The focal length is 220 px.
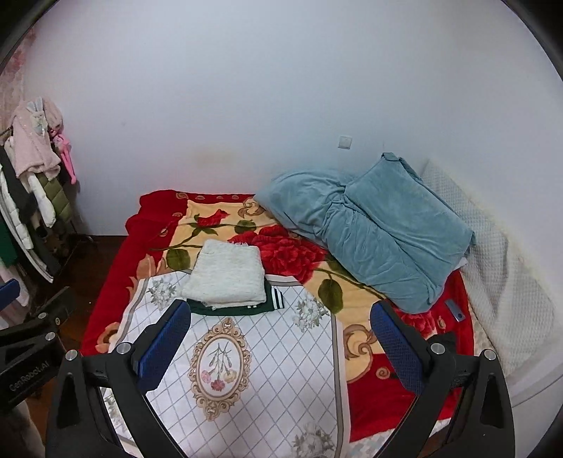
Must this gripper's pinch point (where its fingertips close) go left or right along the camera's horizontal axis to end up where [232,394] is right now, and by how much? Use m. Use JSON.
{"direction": "left", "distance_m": 0.171}

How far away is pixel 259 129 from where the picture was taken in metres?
1.25

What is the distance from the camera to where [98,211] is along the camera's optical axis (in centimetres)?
144.2

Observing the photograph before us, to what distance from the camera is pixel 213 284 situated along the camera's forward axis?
2.622 ft

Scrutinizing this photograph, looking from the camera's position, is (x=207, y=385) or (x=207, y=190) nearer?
(x=207, y=385)

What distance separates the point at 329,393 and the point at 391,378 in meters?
0.28

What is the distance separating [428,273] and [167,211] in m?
1.62

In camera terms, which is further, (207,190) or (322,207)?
(207,190)

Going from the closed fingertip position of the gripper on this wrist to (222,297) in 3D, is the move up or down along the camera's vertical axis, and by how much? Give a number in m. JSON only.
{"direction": "down", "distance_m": 0.182}

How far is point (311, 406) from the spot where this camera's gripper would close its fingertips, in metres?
0.73

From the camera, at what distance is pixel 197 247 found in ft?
3.70

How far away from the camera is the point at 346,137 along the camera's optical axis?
1.32 metres

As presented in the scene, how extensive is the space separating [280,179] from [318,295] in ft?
2.32

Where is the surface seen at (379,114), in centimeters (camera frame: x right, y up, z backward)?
(68.9, 87.9, -119.6)

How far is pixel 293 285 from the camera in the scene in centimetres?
100.7

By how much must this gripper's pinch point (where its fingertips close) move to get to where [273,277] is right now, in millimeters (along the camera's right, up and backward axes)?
(-33, -141, -901)

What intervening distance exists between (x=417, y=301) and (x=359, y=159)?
105.5 cm

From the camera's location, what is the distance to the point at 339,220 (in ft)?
3.56

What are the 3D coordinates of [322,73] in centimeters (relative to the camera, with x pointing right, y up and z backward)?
(25.9, 103.0, -101.8)

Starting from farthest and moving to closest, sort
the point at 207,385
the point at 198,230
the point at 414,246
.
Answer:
1. the point at 198,230
2. the point at 414,246
3. the point at 207,385

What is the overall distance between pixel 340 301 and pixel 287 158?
985mm

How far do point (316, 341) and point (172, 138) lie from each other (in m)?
1.47

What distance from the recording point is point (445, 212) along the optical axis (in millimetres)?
966

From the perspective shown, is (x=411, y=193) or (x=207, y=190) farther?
(x=207, y=190)

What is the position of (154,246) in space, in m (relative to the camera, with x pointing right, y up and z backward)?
(-0.719, -0.030, -1.075)

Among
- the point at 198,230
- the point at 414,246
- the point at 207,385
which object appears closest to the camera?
the point at 207,385

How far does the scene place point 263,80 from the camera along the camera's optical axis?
1.04 metres
